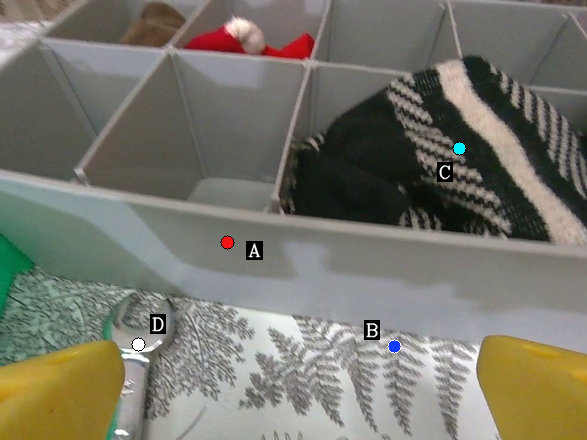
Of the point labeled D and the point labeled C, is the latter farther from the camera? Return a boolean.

false

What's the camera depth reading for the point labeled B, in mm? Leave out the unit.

155

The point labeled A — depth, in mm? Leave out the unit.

111

